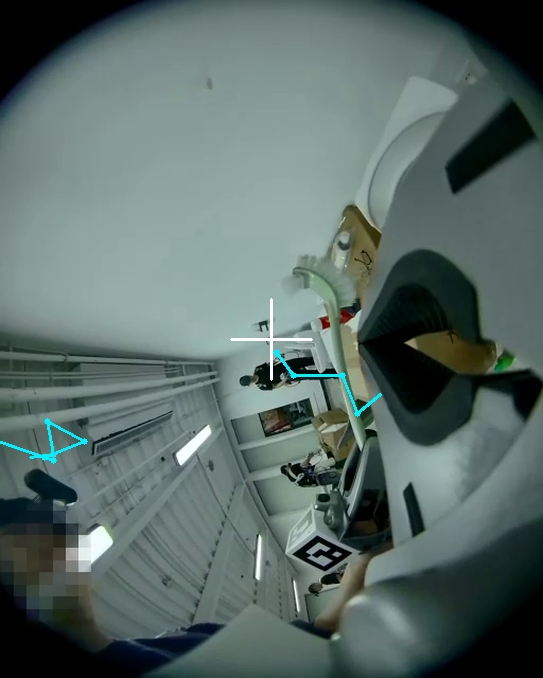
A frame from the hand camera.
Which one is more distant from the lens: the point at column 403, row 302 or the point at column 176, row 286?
point at column 176, row 286
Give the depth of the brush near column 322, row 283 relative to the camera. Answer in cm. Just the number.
20.6
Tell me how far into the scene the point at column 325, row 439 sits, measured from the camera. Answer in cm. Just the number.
236.4
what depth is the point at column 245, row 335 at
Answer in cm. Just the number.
206.6
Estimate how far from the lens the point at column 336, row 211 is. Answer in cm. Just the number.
46.9
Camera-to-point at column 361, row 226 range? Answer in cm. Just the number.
43.5
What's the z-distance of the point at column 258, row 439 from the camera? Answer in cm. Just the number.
350.2
